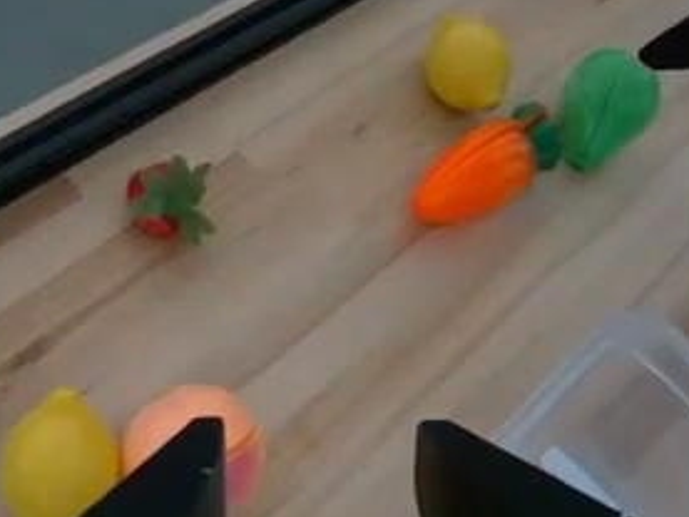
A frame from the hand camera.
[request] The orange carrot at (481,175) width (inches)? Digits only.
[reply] 1.4
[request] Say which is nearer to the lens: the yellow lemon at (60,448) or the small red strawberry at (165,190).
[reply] yellow lemon
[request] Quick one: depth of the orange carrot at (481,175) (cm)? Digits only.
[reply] 38.5
